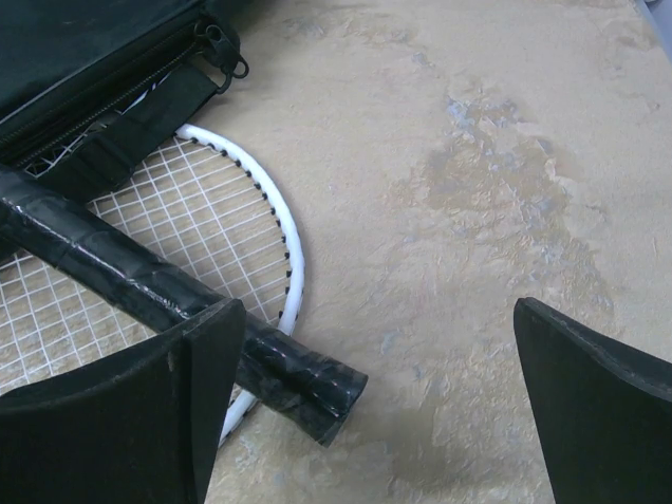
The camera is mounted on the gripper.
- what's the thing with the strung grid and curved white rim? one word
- racket
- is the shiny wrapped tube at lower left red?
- no, it's black
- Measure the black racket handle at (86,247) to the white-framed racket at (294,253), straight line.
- 8.0 cm
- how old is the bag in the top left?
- can't tell from a photo
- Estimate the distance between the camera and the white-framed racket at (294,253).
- 21.2 cm
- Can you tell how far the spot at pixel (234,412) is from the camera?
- 18.3 cm
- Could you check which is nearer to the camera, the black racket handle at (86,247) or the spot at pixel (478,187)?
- the black racket handle at (86,247)
